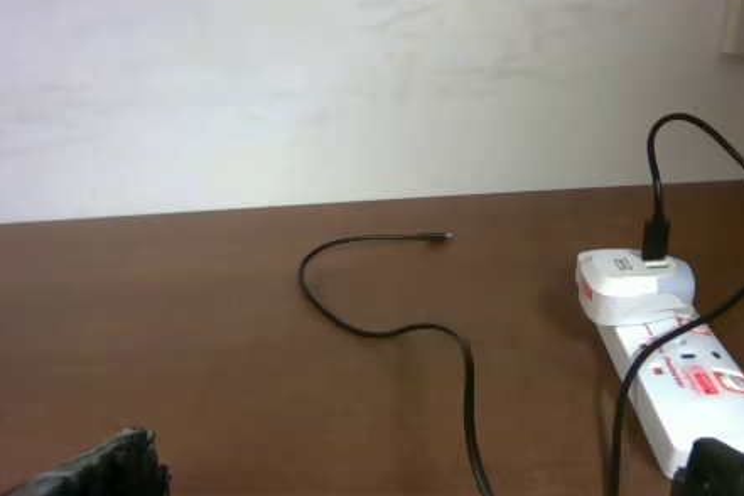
[request] Where's the white adapter relative to the claw, left or right?
[reply] right
[request] How far should the end effector advance along its axis to be level with the white adapter? Answer in cm. Leave out the unit.
[reply] 17.1
